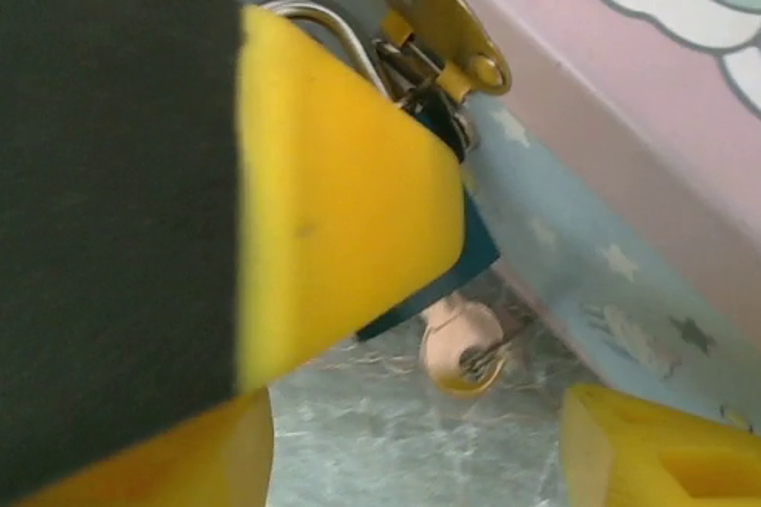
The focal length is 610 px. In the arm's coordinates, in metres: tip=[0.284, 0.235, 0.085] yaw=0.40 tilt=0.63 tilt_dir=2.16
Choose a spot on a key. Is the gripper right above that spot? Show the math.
Key: pixel (460, 353)
Going straight down, the gripper lands at: (451, 359)
Gap right in the picture ≈ 0.003 m
Gap up in the picture ≈ 0.001 m
Picture right, in the arm's axes = (cos(yaw), sin(yaw)) = (cos(0.40), sin(0.40)) = (0.921, 0.389)
Picture up, in the arm's axes = (-sin(yaw), cos(yaw)) = (-0.389, 0.921)
Move = gap right × picture right + gap up × picture up = 0.003 × (0.921, 0.389) + 0.001 × (-0.389, 0.921) = (0.002, 0.002) m
New position = tip + move = (0.284, 0.235) + (0.002, 0.002) = (0.286, 0.237) m
Distance to move = √(0.002² + 0.002²) = 0.003 m
Lined up (within 0.02 m)? 0.003 < 0.02, so yes
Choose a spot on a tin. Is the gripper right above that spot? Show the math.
Tin: pixel (720, 129)
Going straight down, the gripper lands at: (451, 359)
Gap right in the picture ≈ 0.035 m
Gap up in the picture ≈ 0.034 m
Picture right, in the arm's axes = (cos(yaw), sin(yaw)) = (cos(0.40), sin(0.40)) = (0.921, 0.389)
Picture up, in the arm's axes = (-sin(yaw), cos(yaw)) = (-0.389, 0.921)
Move = gap right × picture right + gap up × picture up = 0.035 × (0.921, 0.389) + 0.034 × (-0.389, 0.921) = (0.019, 0.045) m
New position = tip + move = (0.284, 0.235) + (0.019, 0.045) = (0.303, 0.280) m
Distance to move = √(0.019² + 0.045²) = 0.049 m
Lined up (within 0.02 m)? 0.049 ≥ 0.02, so no
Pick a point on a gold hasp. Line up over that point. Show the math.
Gold hasp: pixel (441, 36)
Going straight down, the gripper lands at: (451, 359)
Gap right in the picture ≈ 0.006 m
Gap up in the picture ≈ 0.050 m
Picture right, in the arm's axes = (cos(yaw), sin(yaw)) = (cos(0.40), sin(0.40)) = (0.921, 0.389)
Picture up, in the arm's axes = (-sin(yaw), cos(yaw)) = (-0.389, 0.921)
Move = gap right × picture right + gap up × picture up = 0.006 × (0.921, 0.389) + 0.050 × (-0.389, 0.921) = (-0.014, 0.048) m
New position = tip + move = (0.284, 0.235) + (-0.014, 0.048) = (0.270, 0.283) m
Distance to move = √((-0.014)² + 0.048²) = 0.050 m
Lined up to begin with (within 0.02 m)? 0.050 ≥ 0.02, so no
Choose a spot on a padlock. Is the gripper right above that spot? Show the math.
Padlock: pixel (475, 244)
Going straight down, the gripper lands at: (451, 359)
Gap right in the picture ≈ 0.009 m
Gap up in the picture ≈ 0.024 m
Picture right, in the arm's axes = (cos(yaw), sin(yaw)) = (cos(0.40), sin(0.40)) = (0.921, 0.389)
Picture up, in the arm's axes = (-sin(yaw), cos(yaw)) = (-0.389, 0.921)
Move = gap right × picture right + gap up × picture up = 0.009 × (0.921, 0.389) + 0.024 × (-0.389, 0.921) = (-0.001, 0.026) m
New position = tip + move = (0.284, 0.235) + (-0.001, 0.026) = (0.283, 0.261) m
Distance to move = √((-0.001)² + 0.026²) = 0.026 m
Lined up (within 0.02 m)? 0.026 ≥ 0.02, so no
